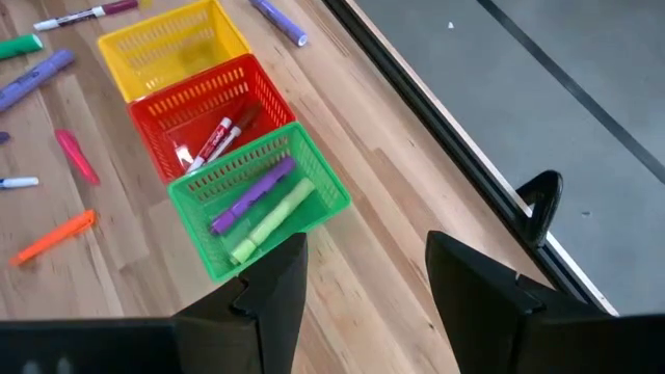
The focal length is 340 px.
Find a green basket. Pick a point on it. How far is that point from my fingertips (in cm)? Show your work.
Where the fingertips would meet: at (370, 244), depth: about 10.9 cm
Green basket: at (204, 192), depth: about 36.6 cm
Ahead = object depth - fingertip depth = 36.6 - 10.9 = 25.7 cm
Right of the fingertips: about -15.7 cm
Down from the fingertips: about -1.2 cm
Straight-line distance = sqrt(ahead^2 + right^2 + down^2) = sqrt(25.7^2 + (-15.7)^2 + (-1.2)^2) = 30.1 cm
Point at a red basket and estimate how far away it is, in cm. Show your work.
Position in the image: (179, 114)
Edge pixels: (145, 144), (271, 82)
Size in the image = sqrt((271 - 145)^2 + (144 - 82)^2) = 140 px
Actual size: about 15.1 cm
Distance = focal length * actual size / size in the image = 340 * 15.1 / 140 = 36.7 cm
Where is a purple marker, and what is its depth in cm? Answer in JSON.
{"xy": [224, 219], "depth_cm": 36.2}
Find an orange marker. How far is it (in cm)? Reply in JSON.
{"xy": [79, 223], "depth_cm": 36.2}
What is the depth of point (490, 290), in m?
0.068
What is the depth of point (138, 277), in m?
0.351
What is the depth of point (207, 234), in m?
0.348
